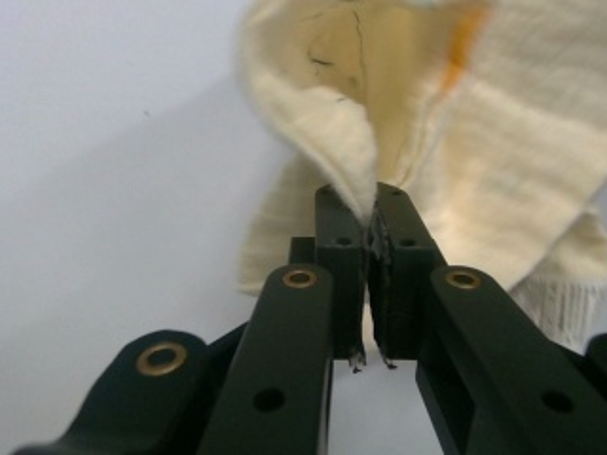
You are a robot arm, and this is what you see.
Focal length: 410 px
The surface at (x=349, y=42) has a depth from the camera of 14 cm.
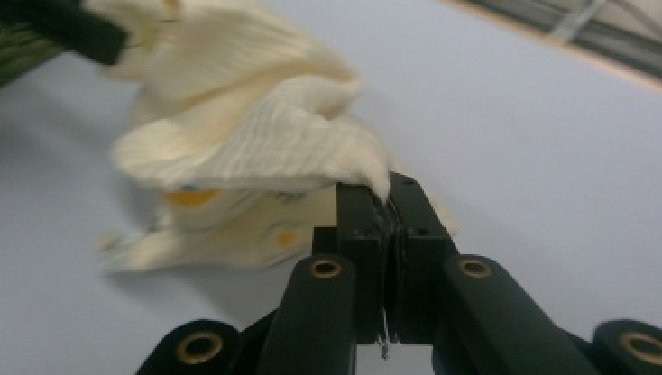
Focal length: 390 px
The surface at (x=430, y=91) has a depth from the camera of 29 cm.
